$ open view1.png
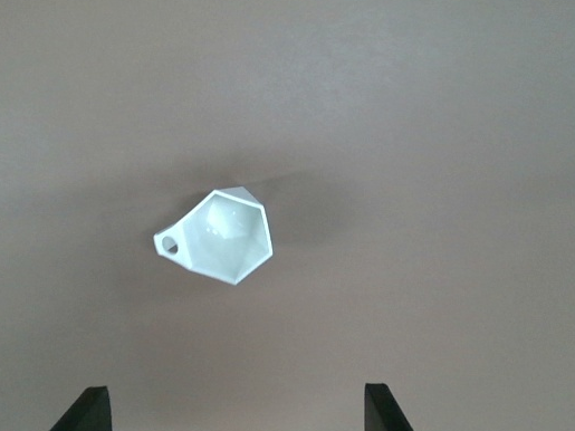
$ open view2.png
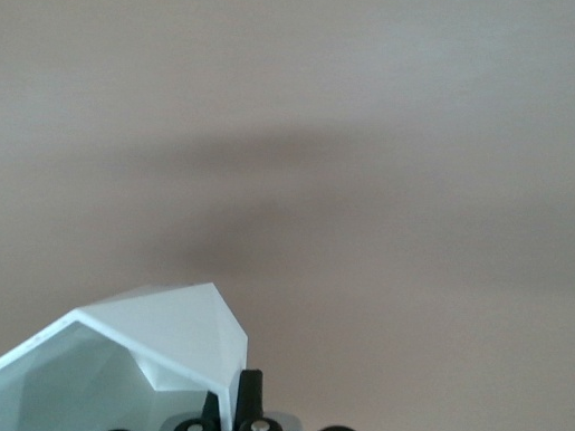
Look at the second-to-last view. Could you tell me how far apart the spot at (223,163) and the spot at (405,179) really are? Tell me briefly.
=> My estimate is 19.5 cm.
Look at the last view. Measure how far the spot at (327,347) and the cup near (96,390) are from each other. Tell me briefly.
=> The distance is about 27.4 cm.
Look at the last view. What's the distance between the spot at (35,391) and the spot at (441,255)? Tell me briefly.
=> The distance is about 31.2 cm.
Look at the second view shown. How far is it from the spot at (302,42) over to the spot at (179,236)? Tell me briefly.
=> Straight line: 19.8 cm.
